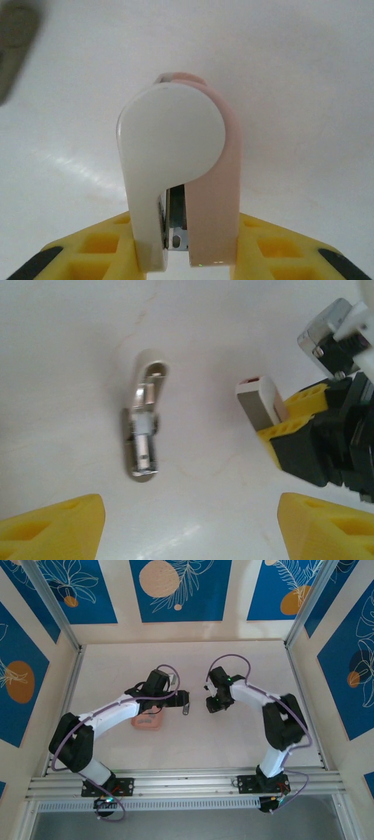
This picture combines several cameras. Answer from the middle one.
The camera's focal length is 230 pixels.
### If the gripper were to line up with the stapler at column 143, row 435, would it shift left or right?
Left.

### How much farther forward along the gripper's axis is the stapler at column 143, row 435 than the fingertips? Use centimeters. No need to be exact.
10 centimeters.

